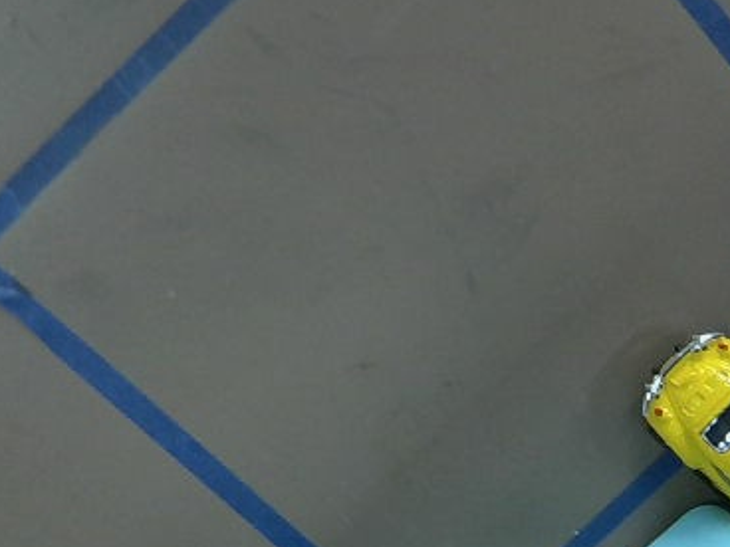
I want to know how far pixel (135, 351) is from pixel (576, 143). (Unit: centimeters) Round it. Answer in a sentence. Answer: In the real scene, pixel (135, 351) and pixel (576, 143) are separated by 17 centimetres, point to point.
Find the distance between pixel (399, 341) and the camera. (Unit: centimeters) Round it. Answer in a sentence. Answer: The image puts pixel (399, 341) at a depth of 33 centimetres.
How far is pixel (576, 143) from where the picture was taken, in centimeters? Round it. Answer in a sentence. Answer: From where the picture was taken, pixel (576, 143) is about 32 centimetres away.
Estimate the distance between the camera and pixel (266, 191). (Unit: centimeters) Round it. Answer in a sentence. Answer: In camera coordinates, pixel (266, 191) has a depth of 32 centimetres.
For this image, determine the depth of pixel (252, 339). (Unit: centimeters) Round it. Answer in a sentence. Answer: The estimated depth of pixel (252, 339) from the camera is 32 centimetres.
Pixel (590, 528) is how far from pixel (266, 191), in centimeters? Round it. Answer in a sentence. Answer: Pixel (266, 191) and pixel (590, 528) sit about 18 centimetres from each other.
Could you estimate how far pixel (590, 528) is from the camera, in centimeters? Round it. Answer in a sentence. Answer: From the viewpoint of this photo, pixel (590, 528) is 35 centimetres away.
